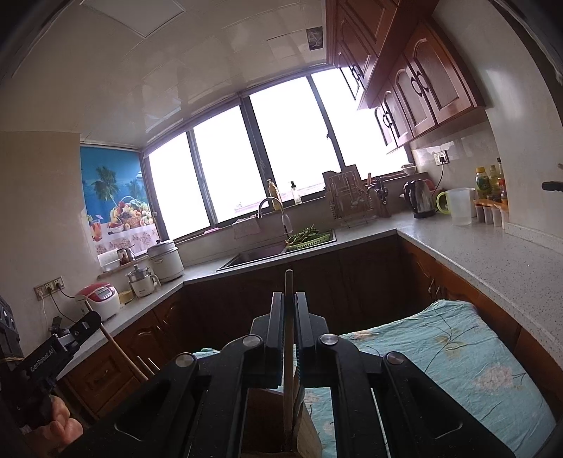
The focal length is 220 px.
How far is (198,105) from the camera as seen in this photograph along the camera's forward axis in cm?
170.7

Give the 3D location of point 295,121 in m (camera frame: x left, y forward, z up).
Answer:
(-0.087, 1.746, 1.083)

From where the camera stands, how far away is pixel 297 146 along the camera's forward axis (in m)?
1.792

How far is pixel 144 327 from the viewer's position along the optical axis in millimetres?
958

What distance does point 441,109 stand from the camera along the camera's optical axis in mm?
607

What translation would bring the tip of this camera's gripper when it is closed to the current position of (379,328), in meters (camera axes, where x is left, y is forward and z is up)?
(-0.223, 0.325, -0.170)

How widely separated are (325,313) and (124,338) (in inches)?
45.94

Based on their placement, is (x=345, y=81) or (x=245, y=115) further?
(x=245, y=115)

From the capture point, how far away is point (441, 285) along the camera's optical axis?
2.038ft

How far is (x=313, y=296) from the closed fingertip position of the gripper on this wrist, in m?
1.163

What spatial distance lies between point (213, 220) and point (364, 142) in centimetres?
159.4

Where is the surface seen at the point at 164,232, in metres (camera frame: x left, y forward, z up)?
(1.350, 2.146, 0.101)

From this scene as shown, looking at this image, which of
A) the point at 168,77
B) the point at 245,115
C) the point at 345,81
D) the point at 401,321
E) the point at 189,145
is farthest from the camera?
the point at 189,145

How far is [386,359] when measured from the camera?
0.220ft

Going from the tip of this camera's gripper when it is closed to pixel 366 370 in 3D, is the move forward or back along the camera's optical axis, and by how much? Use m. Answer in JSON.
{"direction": "back", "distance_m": 0.062}

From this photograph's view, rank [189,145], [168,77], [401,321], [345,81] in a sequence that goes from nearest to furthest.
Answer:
[401,321] → [168,77] → [345,81] → [189,145]

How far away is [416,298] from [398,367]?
1.090 meters

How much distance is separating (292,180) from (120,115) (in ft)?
5.580

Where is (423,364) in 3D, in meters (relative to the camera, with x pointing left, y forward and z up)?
(-0.255, 0.293, -0.228)

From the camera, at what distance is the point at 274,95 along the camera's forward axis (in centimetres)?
171.3

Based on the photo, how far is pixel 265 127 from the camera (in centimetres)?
179.9

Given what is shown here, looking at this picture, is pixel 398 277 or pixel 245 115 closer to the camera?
pixel 398 277

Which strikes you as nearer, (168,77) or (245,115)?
(168,77)

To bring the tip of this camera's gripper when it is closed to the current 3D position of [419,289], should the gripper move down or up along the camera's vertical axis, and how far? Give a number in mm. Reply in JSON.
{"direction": "down", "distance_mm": 193}

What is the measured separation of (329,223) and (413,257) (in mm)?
813

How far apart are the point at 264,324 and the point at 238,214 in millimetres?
2002

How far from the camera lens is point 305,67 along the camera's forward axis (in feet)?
5.032
